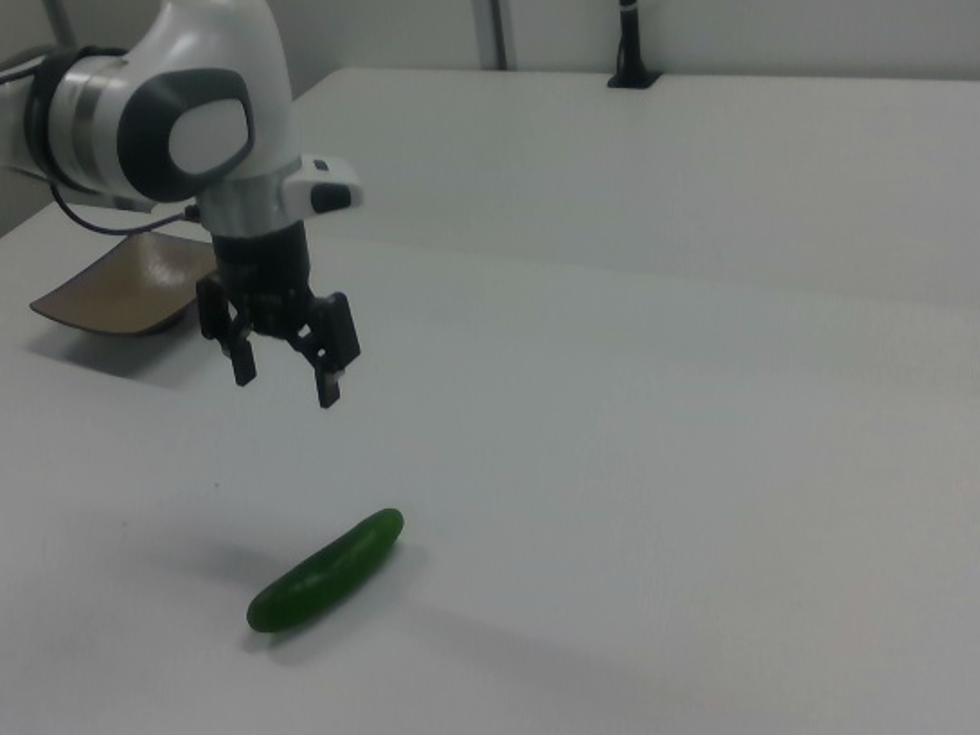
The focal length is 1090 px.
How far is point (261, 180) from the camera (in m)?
0.82
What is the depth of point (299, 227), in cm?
86.7
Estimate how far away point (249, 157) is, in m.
0.81
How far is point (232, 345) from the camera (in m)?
0.94
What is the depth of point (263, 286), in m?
0.86
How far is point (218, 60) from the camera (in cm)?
75.9
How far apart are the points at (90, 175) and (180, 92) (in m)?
0.09
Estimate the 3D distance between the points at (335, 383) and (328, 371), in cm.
1.6
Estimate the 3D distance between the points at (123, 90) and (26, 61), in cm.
11.6
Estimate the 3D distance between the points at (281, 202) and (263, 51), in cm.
11.5
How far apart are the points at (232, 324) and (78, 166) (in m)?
0.22
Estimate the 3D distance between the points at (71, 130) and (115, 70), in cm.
5.0
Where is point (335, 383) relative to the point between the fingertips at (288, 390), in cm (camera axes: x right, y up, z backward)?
4.3, 0.9, 4.0
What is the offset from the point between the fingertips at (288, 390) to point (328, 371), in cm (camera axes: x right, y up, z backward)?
3.8, 2.0, 5.0
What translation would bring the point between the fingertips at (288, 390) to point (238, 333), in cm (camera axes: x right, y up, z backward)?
-4.0, 5.1, 2.8
